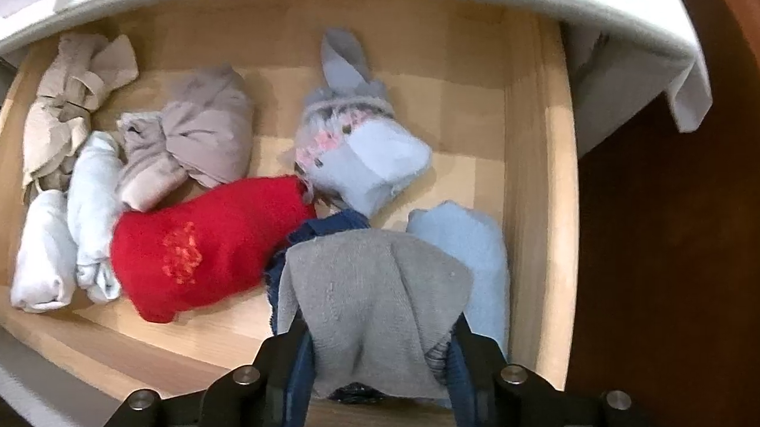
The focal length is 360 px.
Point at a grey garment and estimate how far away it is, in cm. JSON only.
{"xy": [379, 298], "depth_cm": 9.7}
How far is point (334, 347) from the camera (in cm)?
9.7
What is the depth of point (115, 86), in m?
0.235
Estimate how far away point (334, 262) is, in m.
0.103
